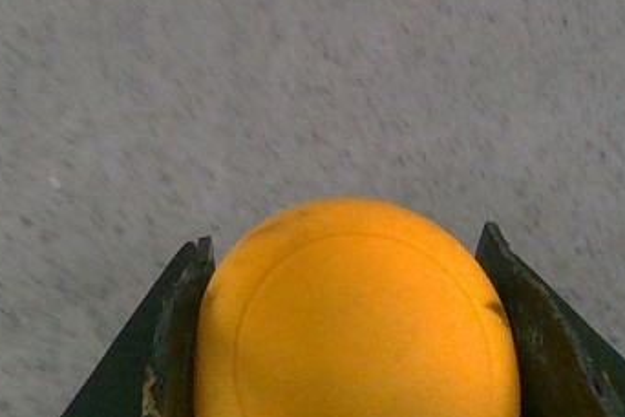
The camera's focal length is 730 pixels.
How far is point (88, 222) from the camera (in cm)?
24.3
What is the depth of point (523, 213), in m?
0.25
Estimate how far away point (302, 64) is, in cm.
28.6
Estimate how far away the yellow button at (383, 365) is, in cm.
7.8
